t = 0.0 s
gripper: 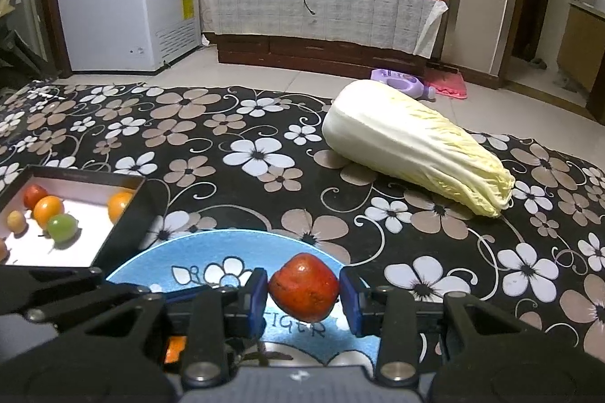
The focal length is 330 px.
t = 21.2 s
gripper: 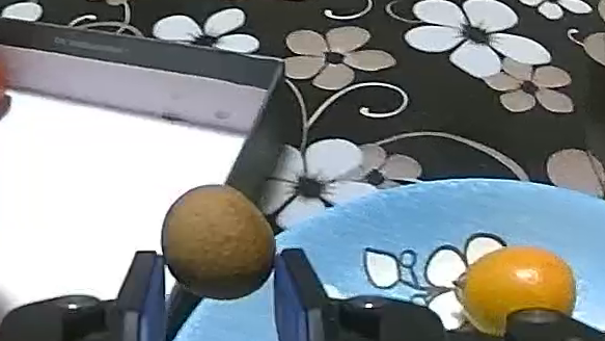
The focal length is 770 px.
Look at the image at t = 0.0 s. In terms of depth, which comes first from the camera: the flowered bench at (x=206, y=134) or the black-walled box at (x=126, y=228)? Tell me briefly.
The black-walled box, by the look of it.
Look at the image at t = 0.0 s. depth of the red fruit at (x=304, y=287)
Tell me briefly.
Depth: 13.2 centimetres.
